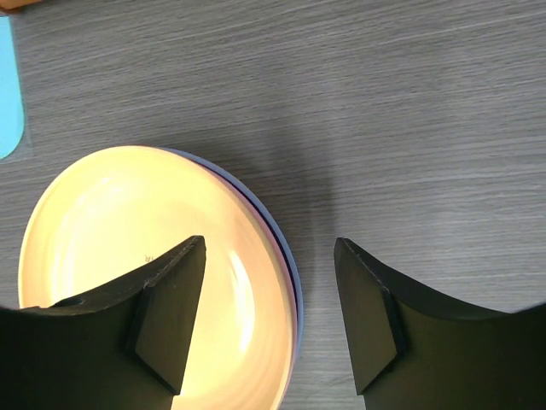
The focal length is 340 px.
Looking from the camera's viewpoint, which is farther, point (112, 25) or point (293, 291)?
point (112, 25)

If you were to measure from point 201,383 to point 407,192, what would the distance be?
185mm

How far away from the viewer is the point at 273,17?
0.724 ft

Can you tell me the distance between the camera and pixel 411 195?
0.21m

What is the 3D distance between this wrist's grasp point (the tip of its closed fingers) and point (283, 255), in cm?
3.9

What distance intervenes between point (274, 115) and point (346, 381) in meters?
0.19

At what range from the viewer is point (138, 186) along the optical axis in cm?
21.0

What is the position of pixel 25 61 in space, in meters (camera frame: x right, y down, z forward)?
(-0.198, -0.113, 0.263)

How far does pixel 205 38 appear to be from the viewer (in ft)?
0.76

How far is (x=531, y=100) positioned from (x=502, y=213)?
0.07 metres

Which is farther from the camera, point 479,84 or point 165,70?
point 165,70

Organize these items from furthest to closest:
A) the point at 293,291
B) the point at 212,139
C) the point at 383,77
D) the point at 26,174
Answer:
the point at 26,174
the point at 212,139
the point at 383,77
the point at 293,291

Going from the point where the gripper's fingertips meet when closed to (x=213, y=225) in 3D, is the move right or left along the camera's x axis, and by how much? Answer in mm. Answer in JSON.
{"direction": "left", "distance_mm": 34}

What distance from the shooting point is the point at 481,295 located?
0.690 feet

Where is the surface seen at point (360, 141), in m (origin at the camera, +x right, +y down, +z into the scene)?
(0.056, -0.041, 0.217)

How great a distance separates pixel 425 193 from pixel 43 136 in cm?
29.1

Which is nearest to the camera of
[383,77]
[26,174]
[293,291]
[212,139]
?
[293,291]

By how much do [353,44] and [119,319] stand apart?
20.8cm

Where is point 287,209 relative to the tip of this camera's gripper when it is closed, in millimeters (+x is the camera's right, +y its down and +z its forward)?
(12, -14, 82)

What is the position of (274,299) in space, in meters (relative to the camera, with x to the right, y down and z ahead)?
(0.000, 0.052, 0.185)

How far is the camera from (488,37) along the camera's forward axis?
0.20 meters

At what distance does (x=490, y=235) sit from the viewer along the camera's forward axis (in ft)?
0.68

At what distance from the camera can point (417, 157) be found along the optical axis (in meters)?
0.21

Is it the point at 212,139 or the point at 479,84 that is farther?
the point at 212,139

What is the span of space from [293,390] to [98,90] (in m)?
0.27

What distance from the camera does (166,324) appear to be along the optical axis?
0.10 m

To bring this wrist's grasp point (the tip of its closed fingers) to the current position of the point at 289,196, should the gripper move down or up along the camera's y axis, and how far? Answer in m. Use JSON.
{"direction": "up", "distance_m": 0.023}
